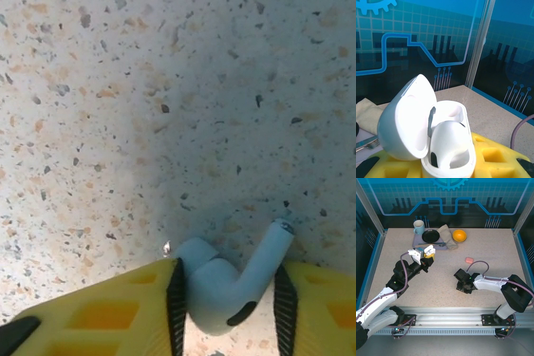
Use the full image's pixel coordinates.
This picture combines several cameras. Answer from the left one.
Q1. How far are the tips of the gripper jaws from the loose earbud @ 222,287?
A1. approx. 0.7 centimetres

